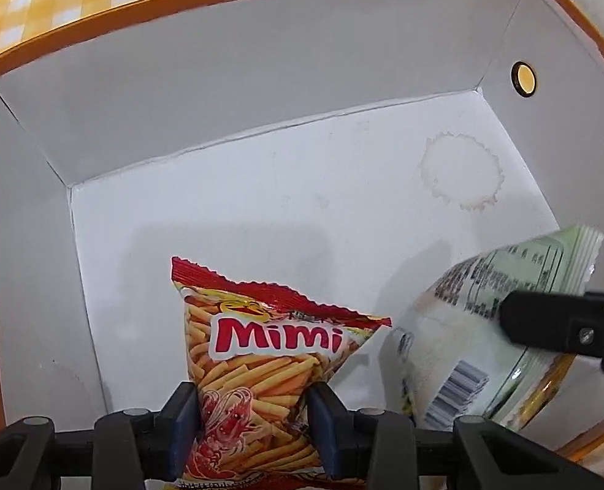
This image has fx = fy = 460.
Find the distance between pixel <509, 70> and pixel <265, 429>.
a) 0.165m b) 0.264m c) 0.422m d) 0.103m
b

Estimate the real-world distance between pixel <363, 168> and pixel <224, 407>.
a) 1.721m b) 0.384m c) 0.181m d) 0.813m
c

Distance from camera: which is greater, pixel <100, 18> or pixel <363, 168>?
a) pixel <363, 168> b) pixel <100, 18>
a

Please tell me the depth of pixel <218, 200> as seen from the camera.
a) 0.258m b) 0.178m c) 0.375m
a

Could you check which is nearer to the camera, pixel <574, 133> or pixel <224, 407>?
a) pixel <224, 407> b) pixel <574, 133>
a

